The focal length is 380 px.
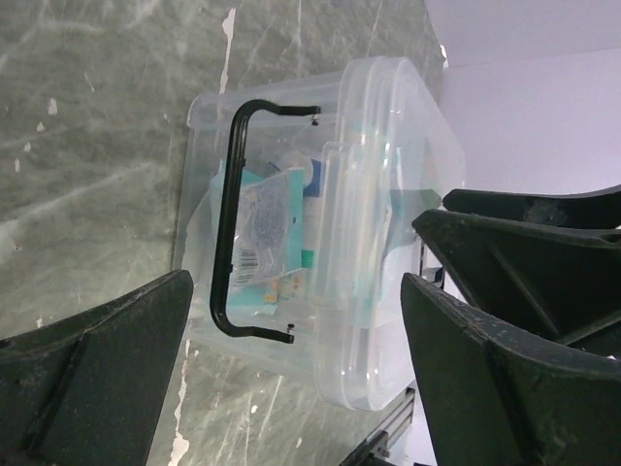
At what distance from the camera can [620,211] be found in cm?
21.1

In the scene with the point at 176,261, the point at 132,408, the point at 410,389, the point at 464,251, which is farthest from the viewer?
the point at 410,389

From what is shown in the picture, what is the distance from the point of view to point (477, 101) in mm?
804

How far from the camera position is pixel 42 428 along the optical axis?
68 mm

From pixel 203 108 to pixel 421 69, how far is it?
528 millimetres

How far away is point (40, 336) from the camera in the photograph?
0.08 m

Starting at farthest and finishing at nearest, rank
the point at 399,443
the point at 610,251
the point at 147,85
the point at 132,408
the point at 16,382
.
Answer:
the point at 399,443
the point at 147,85
the point at 610,251
the point at 132,408
the point at 16,382

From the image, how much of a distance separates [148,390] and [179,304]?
0.109 ft

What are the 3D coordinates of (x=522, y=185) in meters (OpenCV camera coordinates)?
(0.421, -0.098, 0.746)

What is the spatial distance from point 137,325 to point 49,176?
10.8 centimetres

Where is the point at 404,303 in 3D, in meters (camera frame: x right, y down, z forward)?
(0.036, 0.026, 0.143)

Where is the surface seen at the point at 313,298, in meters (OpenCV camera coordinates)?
(0.002, 0.025, 0.154)

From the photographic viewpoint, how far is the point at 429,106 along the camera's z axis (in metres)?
0.22

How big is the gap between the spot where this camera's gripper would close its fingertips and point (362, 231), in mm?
31

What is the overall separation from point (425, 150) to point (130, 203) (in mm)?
176

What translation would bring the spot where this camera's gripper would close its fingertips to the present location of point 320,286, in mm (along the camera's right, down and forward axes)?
(3, 2, 3)

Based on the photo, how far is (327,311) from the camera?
0.15 metres

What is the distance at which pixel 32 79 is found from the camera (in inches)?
6.30

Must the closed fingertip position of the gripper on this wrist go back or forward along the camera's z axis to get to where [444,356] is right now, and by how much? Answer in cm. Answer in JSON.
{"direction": "back", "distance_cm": 4.8}

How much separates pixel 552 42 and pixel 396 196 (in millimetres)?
749

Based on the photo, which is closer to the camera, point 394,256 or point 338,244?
point 338,244

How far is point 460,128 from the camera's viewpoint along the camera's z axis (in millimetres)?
815

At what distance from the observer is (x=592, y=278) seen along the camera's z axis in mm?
153

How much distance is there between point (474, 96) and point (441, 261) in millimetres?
750

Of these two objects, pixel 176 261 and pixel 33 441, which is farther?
pixel 176 261

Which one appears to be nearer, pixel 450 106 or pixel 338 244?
pixel 338 244

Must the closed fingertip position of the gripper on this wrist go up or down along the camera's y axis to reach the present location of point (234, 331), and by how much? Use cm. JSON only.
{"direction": "down", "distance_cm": 2.4}
